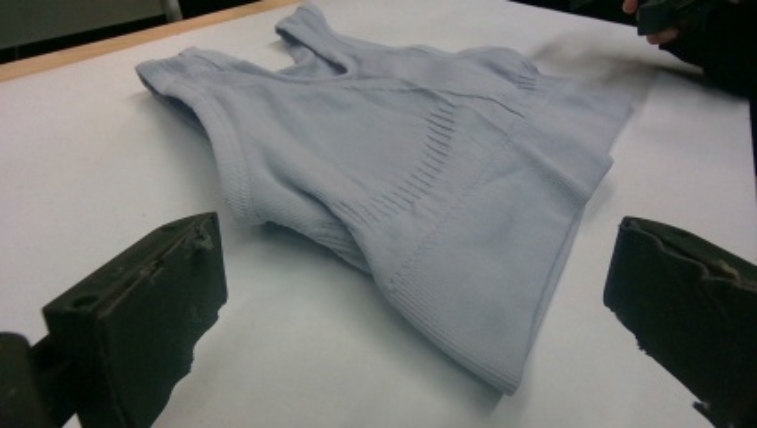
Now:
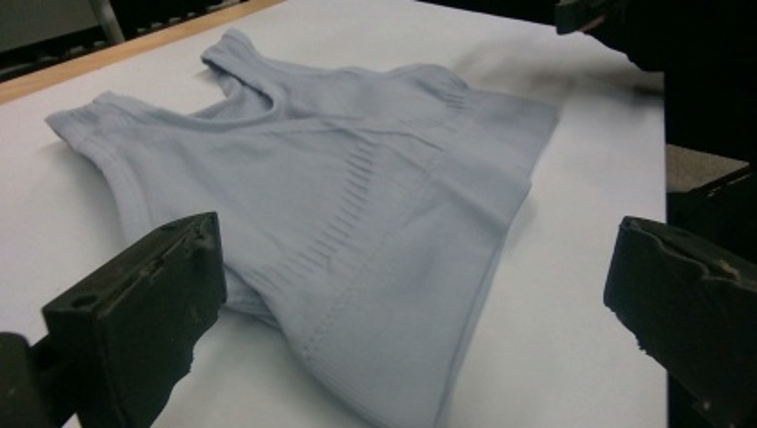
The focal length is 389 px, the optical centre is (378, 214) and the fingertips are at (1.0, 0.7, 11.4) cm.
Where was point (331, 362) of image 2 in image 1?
[417, 297]
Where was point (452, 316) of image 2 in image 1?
[533, 274]
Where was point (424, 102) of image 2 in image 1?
[494, 81]
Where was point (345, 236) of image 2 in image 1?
[427, 186]
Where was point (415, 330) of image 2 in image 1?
[497, 282]
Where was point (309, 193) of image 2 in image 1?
[390, 145]
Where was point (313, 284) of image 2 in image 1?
[398, 223]
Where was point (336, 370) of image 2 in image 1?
[422, 304]
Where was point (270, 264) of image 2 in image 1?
[357, 200]
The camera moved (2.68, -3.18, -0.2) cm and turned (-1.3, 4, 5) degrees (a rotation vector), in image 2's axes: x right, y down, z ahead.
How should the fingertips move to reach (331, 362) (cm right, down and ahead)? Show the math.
Match in image 1: (417, 297)
Lens distortion: small
Corrected for the turn = (417, 297) rotated by (1.3, -4, -5) degrees = (396, 285)
Shift in y = 285 - 362 = -77 px
Pixels from centre = 285 - 214 = 71 px
Depth = (focal length · move down - pixels from centre · move ahead) / shift = (389 · (-3.18) - 71 · (-0.2)) / (-77) = (-1237.02 - (-14.2)) / (-77) = -1222.82 / (-77) = 15.9 cm
Right of the camera = (x - centre x) · depth / focal length = (331 - 378) · 15.9 / 389 = -1.9 cm
Down from the camera = (y - centre y) · depth / focal length = (362 - 214) · 15.9 / 389 = 6.0 cm
Offset = (right, down, depth) - fingertips = (-1.9, 6.0, 15.9) - (1.0, 0.7, 11.4) = (-2.9, 5.3, 4.5) cm
Between the fingers? no
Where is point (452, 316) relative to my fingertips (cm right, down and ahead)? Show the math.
Match in image 1: (533, 274)
Lens distortion: small
Corrected for the turn = (533, 274) rotated by (1.3, -4, -5) degrees = (506, 251)
Shift in y = 251 - 316 = -65 px
Pixels from centre = 251 - 214 = 37 px
Depth = (focal length · move down - pixels from centre · move ahead) / shift = (389 · (-3.18) - 37 · (-0.2)) / (-65) = (-1237.02 - (-7.4)) / (-65) = -1229.62 / (-65) = 18.9 cm
Right of the camera = (x - centre x) · depth / focal length = (452 - 378) · 18.9 / 389 = 3.6 cm
Down from the camera = (y - centre y) · depth / focal length = (316 - 214) · 18.9 / 389 = 5.0 cm
Offset = (right, down, depth) - fingertips = (3.6, 5.0, 18.9) - (1.0, 0.7, 11.4) = (2.6, 4.3, 7.5) cm
Between the fingers? no
